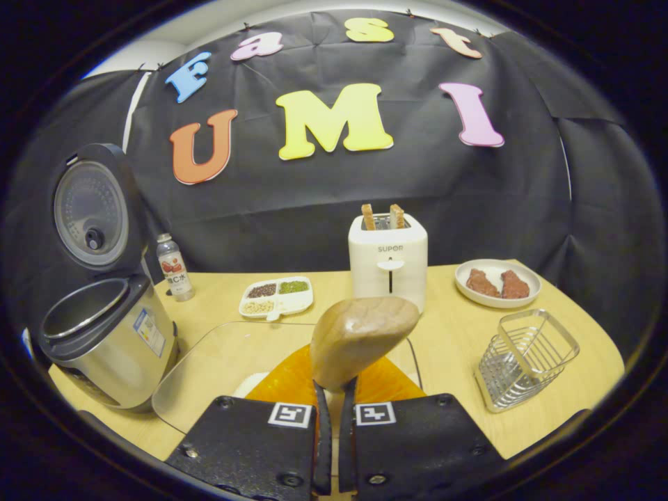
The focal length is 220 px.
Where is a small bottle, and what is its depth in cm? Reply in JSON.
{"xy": [172, 263], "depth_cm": 44.7}
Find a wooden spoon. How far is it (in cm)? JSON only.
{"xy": [364, 325], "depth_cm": 6.9}
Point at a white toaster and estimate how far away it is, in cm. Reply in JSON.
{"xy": [388, 251], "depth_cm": 31.4}
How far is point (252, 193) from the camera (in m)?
0.669
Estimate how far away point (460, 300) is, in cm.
39.3
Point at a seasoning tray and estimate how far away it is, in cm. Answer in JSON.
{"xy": [274, 305], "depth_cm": 43.6}
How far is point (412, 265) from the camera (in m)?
0.317
